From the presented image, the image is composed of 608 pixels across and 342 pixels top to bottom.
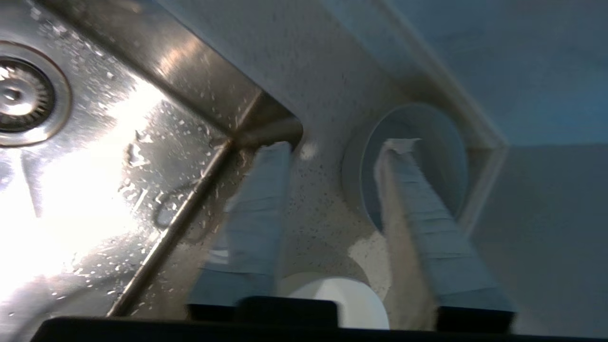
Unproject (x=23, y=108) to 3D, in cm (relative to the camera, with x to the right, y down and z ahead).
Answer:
(-33.4, -7.6, 35.6)

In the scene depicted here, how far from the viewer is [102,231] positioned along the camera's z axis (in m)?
0.386

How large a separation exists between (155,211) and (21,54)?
24.0cm

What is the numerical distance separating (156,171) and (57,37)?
201 mm

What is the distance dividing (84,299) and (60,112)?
9.11 inches

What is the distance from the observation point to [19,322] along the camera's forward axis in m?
0.345

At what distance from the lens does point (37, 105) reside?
0.363m

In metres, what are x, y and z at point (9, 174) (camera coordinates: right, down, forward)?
(-0.344, 0.003, 0.351)

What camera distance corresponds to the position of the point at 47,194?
36.5 cm

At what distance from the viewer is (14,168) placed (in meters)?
0.353

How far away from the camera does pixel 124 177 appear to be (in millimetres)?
402

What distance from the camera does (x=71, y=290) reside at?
0.366 m

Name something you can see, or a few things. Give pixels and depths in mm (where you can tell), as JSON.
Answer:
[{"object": "white bowl", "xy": [344, 299]}, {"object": "speckled counter", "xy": [322, 95]}, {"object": "sink floor", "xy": [95, 180], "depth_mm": 388}, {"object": "grey bowl", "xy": [441, 142]}]

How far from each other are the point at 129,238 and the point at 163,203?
60 millimetres

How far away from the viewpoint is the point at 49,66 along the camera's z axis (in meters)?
0.370
